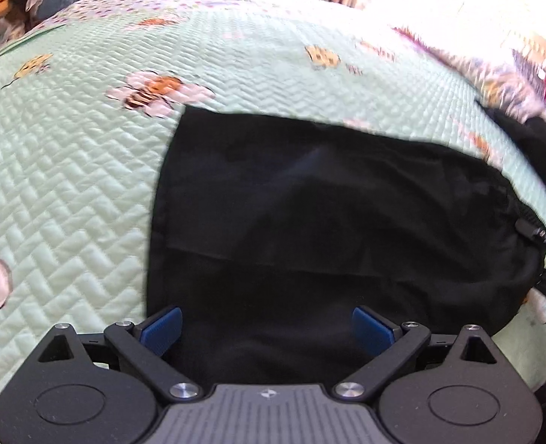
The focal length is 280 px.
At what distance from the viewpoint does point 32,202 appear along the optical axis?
0.591ft

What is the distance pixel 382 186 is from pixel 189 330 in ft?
0.677

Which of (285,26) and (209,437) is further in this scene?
(285,26)

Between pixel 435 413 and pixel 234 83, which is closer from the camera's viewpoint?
pixel 435 413

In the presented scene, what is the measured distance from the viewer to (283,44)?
1.635 ft

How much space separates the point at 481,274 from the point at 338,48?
57.0cm

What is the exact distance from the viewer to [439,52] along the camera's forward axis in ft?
3.037

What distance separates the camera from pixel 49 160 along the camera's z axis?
21.0cm

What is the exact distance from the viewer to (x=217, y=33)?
0.486 meters

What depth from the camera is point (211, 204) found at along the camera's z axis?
0.211 metres

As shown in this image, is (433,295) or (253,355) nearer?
(253,355)

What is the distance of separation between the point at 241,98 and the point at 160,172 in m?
0.160

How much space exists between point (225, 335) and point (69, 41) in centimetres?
70.9

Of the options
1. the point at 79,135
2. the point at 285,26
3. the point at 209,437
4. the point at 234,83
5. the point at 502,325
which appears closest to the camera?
the point at 209,437

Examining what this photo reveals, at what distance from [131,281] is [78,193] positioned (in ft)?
0.326

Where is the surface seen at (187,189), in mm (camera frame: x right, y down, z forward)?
(-67, -26, 216)

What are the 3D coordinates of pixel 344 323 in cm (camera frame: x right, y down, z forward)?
(4.8, 6.7, 17.5)

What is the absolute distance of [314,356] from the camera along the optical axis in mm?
160

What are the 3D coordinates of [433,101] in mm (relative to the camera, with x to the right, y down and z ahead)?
(352, -270, 507)

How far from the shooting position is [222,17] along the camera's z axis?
1.948 ft

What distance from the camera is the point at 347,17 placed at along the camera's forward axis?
991 millimetres

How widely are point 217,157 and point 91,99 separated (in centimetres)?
21.1

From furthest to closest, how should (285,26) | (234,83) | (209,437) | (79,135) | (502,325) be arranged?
(285,26) > (234,83) > (79,135) > (502,325) > (209,437)
